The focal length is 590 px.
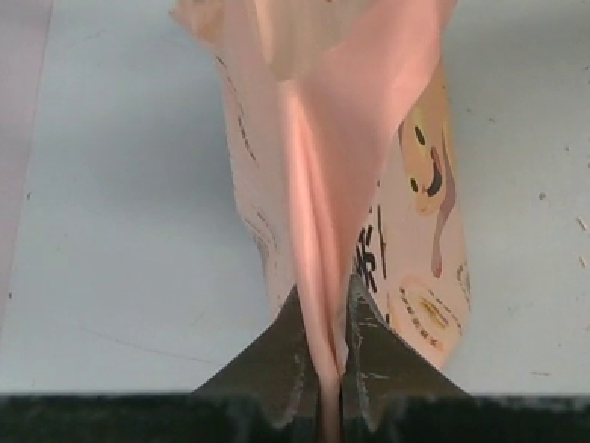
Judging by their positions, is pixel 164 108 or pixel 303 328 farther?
pixel 164 108

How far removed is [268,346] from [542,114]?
0.307 metres

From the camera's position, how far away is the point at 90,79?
1.739ft

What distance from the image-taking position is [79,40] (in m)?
0.539

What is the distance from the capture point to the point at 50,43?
0.557 meters

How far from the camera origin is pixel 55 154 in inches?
21.38

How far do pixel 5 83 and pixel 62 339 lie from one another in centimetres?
22.9

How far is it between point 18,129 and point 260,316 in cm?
29.6

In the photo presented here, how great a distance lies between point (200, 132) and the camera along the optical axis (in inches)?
18.44

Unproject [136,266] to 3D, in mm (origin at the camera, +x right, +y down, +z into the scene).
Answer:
(-126, 37, 489)

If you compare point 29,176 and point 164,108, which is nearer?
point 164,108

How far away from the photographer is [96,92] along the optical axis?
525 mm

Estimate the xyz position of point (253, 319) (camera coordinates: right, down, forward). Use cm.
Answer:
(-2.9, 7.1, 43.5)

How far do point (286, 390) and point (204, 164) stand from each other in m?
0.399

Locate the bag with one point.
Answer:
(348, 138)

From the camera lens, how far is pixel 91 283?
512 millimetres

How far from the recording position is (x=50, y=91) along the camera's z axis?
0.552m

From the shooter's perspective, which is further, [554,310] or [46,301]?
[46,301]
